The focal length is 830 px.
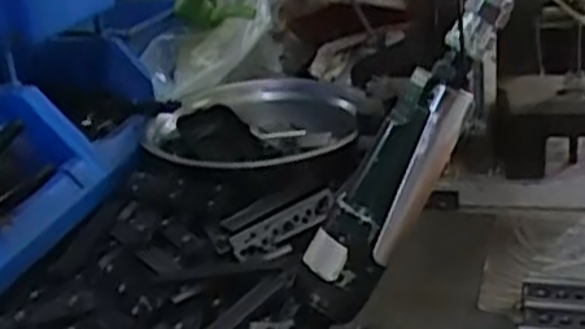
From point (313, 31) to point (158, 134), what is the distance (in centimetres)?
29.5

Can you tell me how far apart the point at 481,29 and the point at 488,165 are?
0.904 feet

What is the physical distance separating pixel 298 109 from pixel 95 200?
223 millimetres

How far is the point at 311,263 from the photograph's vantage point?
43.9 cm

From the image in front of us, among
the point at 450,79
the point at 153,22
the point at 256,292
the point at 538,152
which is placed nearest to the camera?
the point at 450,79

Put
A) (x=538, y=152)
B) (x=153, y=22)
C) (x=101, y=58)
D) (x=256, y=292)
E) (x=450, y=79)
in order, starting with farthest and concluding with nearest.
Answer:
(x=153, y=22)
(x=101, y=58)
(x=538, y=152)
(x=256, y=292)
(x=450, y=79)

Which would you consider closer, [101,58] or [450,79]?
[450,79]

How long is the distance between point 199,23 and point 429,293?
0.422 m

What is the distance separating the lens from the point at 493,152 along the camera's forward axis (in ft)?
2.154

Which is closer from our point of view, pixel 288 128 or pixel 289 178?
pixel 289 178

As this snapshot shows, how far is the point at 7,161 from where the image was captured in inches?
26.48

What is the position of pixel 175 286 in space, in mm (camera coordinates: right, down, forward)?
(-76, 80, 549)

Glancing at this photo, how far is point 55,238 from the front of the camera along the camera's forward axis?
613 millimetres

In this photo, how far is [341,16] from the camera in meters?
0.933

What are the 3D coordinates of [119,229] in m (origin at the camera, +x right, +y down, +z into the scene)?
(-0.131, 0.050, 0.640)

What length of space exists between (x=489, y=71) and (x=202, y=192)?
24.0 centimetres

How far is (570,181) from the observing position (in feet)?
2.131

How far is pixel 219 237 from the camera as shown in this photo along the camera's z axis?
0.614 m

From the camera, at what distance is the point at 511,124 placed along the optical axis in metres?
0.630

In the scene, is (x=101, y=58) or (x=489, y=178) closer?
(x=489, y=178)

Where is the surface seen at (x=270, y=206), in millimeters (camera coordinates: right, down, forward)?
(-17, 32, 641)

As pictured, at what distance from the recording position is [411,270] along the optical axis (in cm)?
57.9

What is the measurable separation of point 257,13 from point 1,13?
25.8cm
